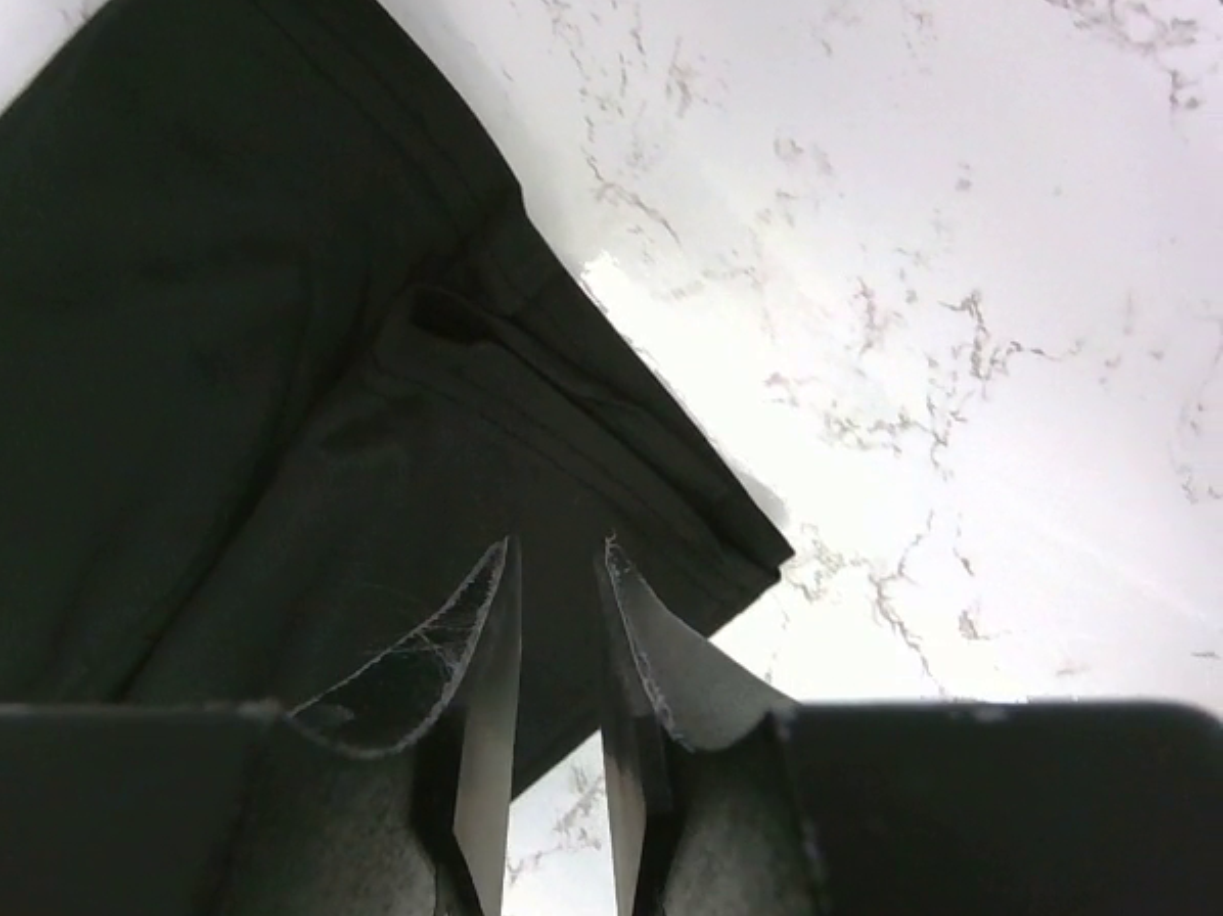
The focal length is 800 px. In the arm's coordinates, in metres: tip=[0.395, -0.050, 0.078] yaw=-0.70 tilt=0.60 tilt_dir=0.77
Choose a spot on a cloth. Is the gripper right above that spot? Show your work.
Cloth: pixel (256, 348)
Going straight down, the gripper lands at: (538, 467)
Gap right in the image: about -0.068 m
Gap up in the image: about 0.033 m
Image right, in the arm's axes = (cos(yaw), sin(yaw)) = (cos(-0.70), sin(-0.70)) = (0.765, -0.644)
Image up, in the arm's axes = (-sin(yaw), cos(yaw)) = (0.644, 0.765)
Move = gap right * image right + gap up * image up = -0.068 * (0.765, -0.644) + 0.033 * (0.644, 0.765) = (-0.031, 0.069) m
Goal = tip + move = (0.395, -0.050) + (-0.031, 0.069) = (0.364, 0.019) m
Length of the move = sqrt((-0.031)^2 + 0.069^2) = 0.076 m
Lined up (within 0.02 m)? 0.076 >= 0.02, so no
